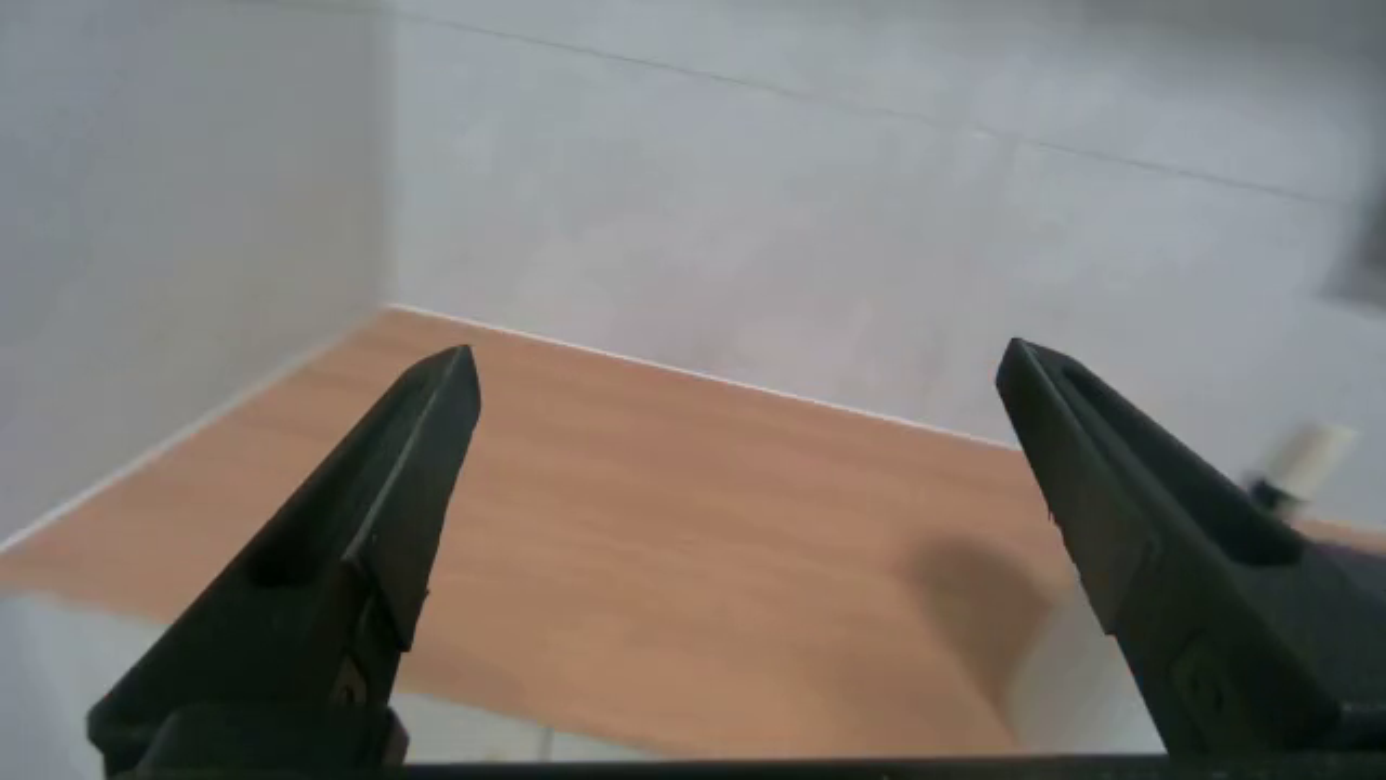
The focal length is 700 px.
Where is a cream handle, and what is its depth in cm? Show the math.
Pixel: (1306, 458)
Edge pixels: (1289, 438), (1331, 473)
Size in the image = sqrt((1331 - 1289)**2 + (473 - 438)**2) = 55 px
Real size ~ 7.2 cm
Depth = focal length * real size / size in the image = 700 * 7.2 / 55 = 91.6 cm
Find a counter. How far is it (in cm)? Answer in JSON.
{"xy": [694, 564], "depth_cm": 68.6}
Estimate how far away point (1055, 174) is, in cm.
82.7
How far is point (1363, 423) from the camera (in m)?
0.896
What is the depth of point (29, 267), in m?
0.517
